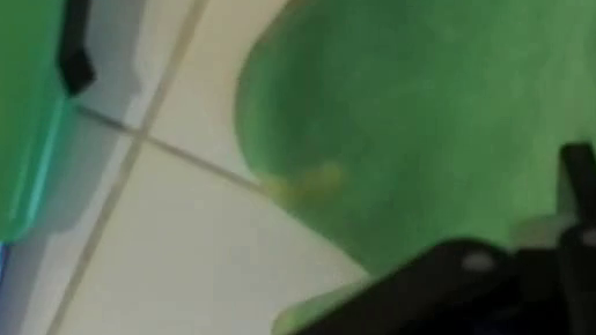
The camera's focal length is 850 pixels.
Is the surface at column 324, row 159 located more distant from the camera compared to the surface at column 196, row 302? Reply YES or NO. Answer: NO
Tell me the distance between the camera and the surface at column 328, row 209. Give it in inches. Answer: 8.6 in
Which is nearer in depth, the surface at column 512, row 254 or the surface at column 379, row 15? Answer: the surface at column 512, row 254
